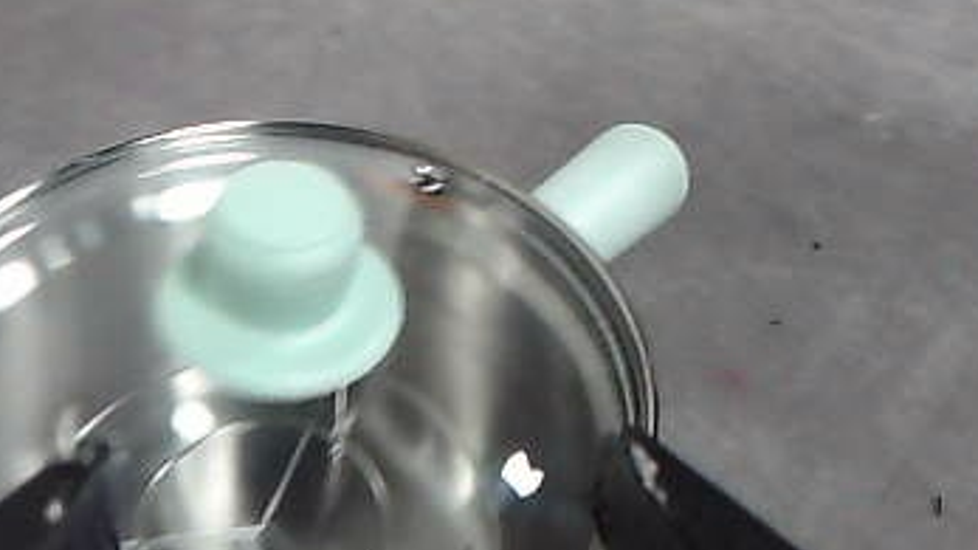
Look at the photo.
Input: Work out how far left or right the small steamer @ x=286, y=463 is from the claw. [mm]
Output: left by 21 mm
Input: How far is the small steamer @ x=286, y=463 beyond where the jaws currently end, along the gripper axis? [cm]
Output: 17.9 cm
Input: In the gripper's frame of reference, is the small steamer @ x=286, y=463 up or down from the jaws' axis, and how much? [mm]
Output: down by 117 mm
